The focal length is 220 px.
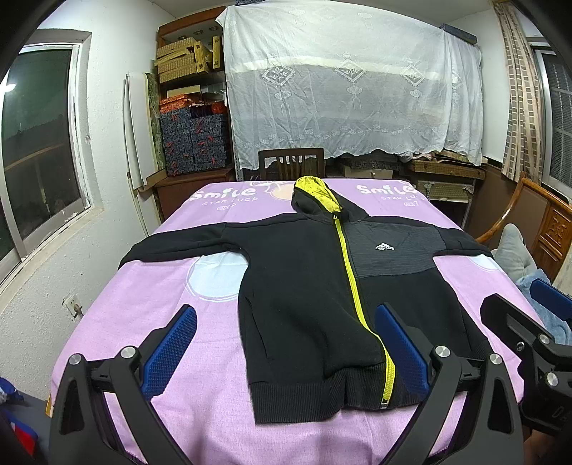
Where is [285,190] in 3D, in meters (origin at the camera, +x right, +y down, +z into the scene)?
(-0.005, -0.199, 0.806)

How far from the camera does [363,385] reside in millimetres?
177

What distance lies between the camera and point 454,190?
3.978ft

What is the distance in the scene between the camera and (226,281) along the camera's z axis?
0.356m

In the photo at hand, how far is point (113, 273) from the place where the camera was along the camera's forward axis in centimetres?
99.2

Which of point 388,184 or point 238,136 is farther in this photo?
point 238,136

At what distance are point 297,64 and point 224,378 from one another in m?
1.427

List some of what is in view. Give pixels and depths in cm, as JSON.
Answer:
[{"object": "purple cloth", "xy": [142, 315], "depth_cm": 27.7}, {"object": "hoodie", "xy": [304, 286], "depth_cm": 31.0}]

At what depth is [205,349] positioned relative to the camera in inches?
9.42

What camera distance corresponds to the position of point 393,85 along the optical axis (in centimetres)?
99.7

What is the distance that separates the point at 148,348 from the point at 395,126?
4.938 ft

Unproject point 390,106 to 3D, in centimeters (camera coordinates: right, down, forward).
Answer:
(64.5, -85.5, 106.6)

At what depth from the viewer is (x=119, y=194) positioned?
1.038 metres

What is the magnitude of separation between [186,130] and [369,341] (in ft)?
5.434

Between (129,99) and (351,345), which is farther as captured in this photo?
(129,99)

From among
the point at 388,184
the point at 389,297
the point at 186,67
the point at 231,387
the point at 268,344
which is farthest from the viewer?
the point at 186,67

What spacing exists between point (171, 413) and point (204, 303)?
0.578 feet

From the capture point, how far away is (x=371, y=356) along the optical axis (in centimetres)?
19.3
